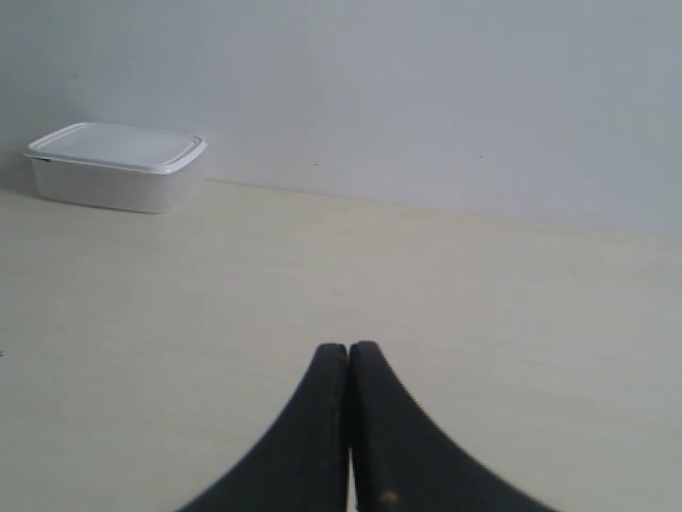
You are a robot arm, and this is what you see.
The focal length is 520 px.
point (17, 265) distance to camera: 51.2 cm
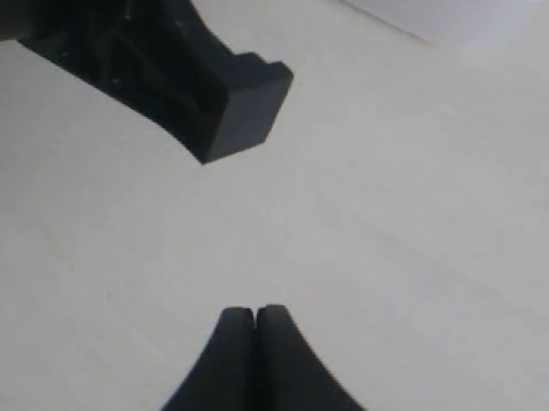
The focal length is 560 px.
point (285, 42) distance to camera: 24.4 cm
